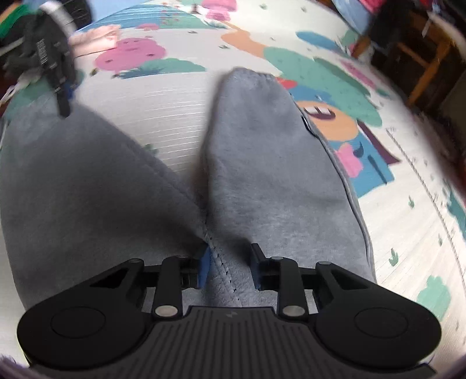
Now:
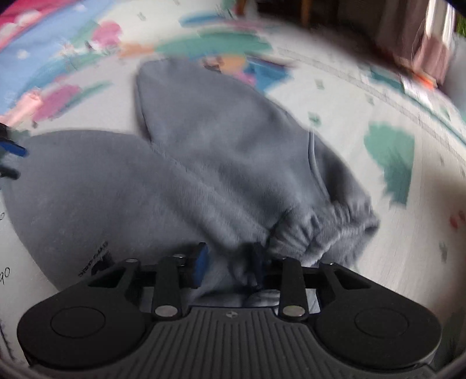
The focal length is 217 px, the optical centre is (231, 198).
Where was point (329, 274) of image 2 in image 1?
on the gripper
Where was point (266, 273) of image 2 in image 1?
on the gripper
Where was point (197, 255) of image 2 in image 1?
on the gripper
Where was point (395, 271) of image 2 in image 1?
out of view
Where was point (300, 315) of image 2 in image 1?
on the gripper
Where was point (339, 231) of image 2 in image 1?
out of view
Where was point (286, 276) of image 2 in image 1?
on the gripper
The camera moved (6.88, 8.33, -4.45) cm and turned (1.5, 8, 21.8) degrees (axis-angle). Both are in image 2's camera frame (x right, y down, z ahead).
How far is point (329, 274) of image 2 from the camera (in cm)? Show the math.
Same point in image 1: it moves with the camera, so can't triangulate
Depth by eye: about 8.0 cm
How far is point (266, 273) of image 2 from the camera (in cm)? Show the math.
Same point in image 1: it moves with the camera, so can't triangulate
Depth by eye: about 9.9 cm
